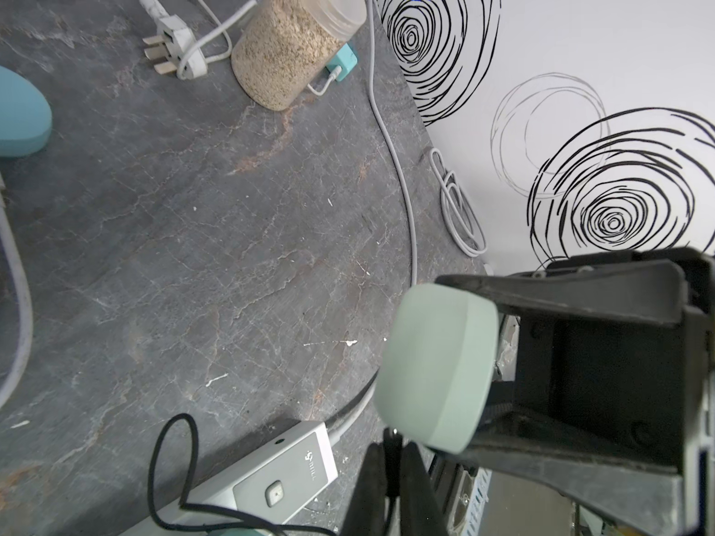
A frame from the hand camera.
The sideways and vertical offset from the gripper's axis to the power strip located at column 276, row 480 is 0.078 meters left and 0.123 meters down.
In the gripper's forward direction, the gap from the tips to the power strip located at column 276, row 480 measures 0.066 meters.
